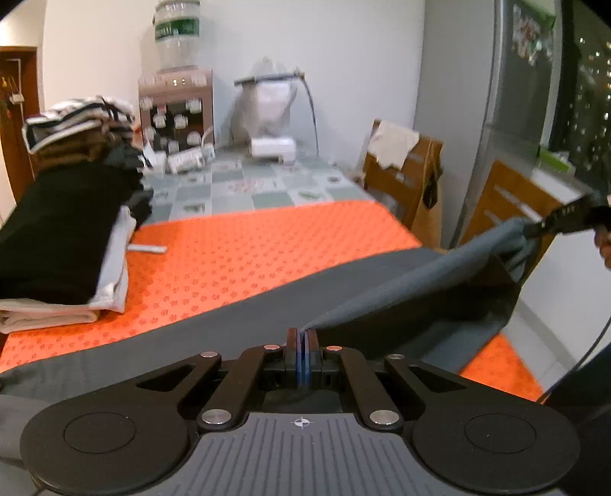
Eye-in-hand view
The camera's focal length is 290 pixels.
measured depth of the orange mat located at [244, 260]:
18.6 inches
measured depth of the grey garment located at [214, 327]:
13.3 inches
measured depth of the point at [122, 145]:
18.9 inches
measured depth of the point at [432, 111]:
47.6 inches
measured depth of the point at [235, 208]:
24.8 inches
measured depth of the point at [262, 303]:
14.8 inches
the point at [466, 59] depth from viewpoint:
34.5 inches
